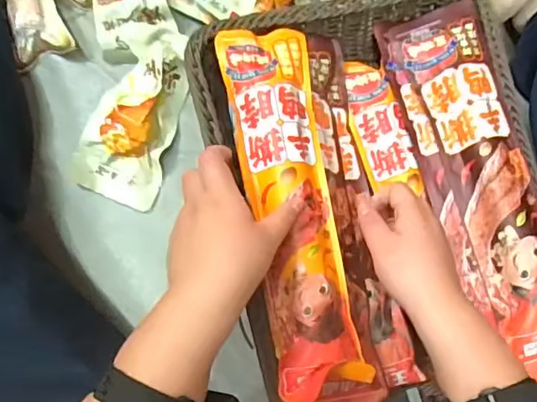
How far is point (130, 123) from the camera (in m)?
0.528
